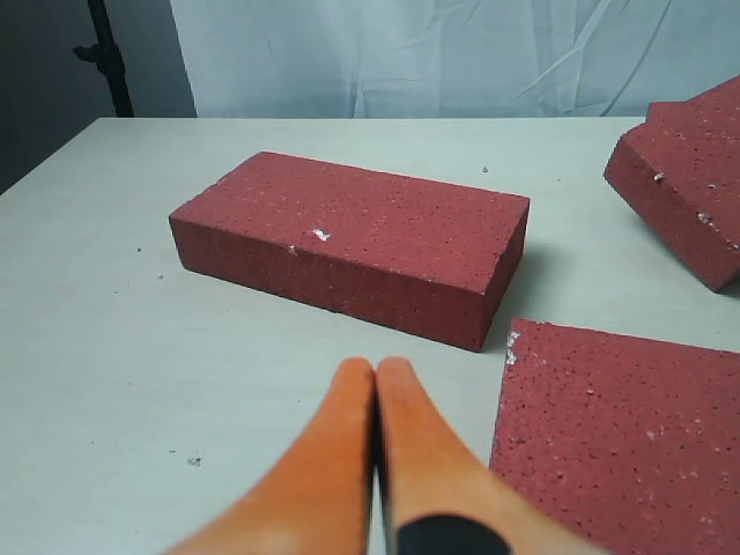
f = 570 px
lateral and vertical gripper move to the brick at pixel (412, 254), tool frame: Right: 2.6 centimetres / down: 5.8 centimetres.
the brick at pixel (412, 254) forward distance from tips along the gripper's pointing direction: 23.9 centimetres.
